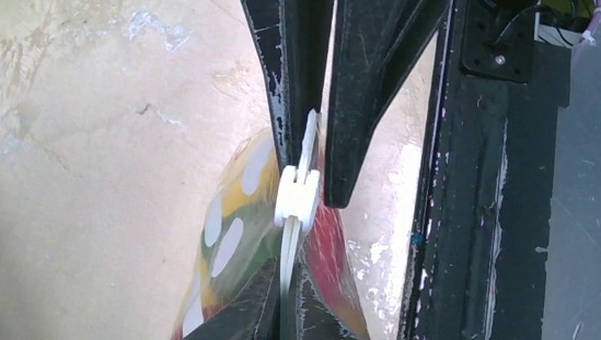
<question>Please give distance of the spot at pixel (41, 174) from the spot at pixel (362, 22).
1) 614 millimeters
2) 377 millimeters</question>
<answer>2) 377 millimeters</answer>
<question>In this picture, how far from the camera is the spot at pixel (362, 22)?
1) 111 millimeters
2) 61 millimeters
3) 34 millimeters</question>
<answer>1) 111 millimeters</answer>
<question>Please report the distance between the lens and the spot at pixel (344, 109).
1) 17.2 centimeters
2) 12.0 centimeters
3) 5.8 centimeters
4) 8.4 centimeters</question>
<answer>2) 12.0 centimeters</answer>
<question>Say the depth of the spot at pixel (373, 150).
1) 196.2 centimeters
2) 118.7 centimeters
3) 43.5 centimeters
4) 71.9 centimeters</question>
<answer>3) 43.5 centimeters</answer>
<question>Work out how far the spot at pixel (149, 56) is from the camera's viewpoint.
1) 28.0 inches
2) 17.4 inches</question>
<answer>2) 17.4 inches</answer>
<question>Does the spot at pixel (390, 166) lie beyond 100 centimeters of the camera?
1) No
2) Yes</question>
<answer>1) No</answer>
